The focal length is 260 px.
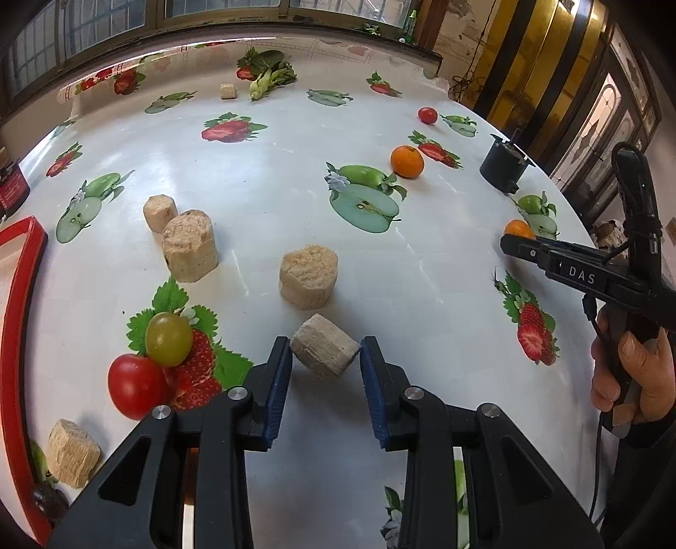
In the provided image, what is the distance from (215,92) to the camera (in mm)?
322

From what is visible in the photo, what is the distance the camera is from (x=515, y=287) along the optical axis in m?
0.190

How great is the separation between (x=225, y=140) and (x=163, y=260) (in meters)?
0.158

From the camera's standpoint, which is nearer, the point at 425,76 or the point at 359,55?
the point at 359,55

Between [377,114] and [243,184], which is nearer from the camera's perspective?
[243,184]

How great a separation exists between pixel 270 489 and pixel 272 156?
0.836 ft

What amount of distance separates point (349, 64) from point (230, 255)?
1.657 ft

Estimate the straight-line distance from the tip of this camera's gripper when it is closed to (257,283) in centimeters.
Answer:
5.5

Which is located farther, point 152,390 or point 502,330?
point 502,330

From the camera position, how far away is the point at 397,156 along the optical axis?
0.756ft

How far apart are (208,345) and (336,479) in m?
0.097

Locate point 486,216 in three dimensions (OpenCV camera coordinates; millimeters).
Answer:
(178, -67, 242)

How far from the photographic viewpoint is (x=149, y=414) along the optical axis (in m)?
0.061

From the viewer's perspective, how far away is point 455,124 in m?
0.398

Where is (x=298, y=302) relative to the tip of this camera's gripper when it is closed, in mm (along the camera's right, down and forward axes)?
(-15, -21, 11)

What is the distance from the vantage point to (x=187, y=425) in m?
0.065

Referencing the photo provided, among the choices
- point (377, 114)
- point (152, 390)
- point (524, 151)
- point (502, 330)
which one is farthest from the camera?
point (524, 151)

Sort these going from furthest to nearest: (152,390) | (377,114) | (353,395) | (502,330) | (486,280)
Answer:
(377,114) > (486,280) > (502,330) > (353,395) > (152,390)

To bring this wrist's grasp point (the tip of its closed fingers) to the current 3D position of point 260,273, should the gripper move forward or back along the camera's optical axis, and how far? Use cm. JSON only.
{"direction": "forward", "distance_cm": 2.6}

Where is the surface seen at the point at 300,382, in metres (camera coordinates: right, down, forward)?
(-0.013, 0.054, 0.125)

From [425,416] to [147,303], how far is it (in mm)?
154

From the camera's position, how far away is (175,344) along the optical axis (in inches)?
4.20

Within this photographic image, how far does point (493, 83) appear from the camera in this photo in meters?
0.828

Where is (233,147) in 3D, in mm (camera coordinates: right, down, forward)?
(-92, -131, 228)

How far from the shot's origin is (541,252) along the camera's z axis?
0.152 m

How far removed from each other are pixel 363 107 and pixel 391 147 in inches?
5.12

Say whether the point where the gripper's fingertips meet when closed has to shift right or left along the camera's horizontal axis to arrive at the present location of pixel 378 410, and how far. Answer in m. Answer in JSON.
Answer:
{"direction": "right", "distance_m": 0.018}
